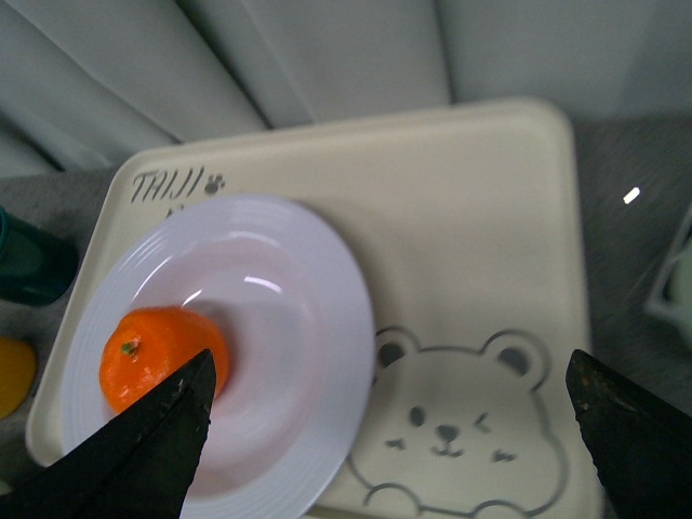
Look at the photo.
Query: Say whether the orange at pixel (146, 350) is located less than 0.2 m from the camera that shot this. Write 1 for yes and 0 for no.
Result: 0
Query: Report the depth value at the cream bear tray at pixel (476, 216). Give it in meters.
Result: About 0.276 m
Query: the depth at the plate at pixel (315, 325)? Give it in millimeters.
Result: About 283 mm
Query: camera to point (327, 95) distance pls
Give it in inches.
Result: About 11.9 in
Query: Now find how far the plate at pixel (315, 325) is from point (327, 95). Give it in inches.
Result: About 6.3 in
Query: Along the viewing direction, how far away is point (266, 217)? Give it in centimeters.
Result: About 29.6 cm
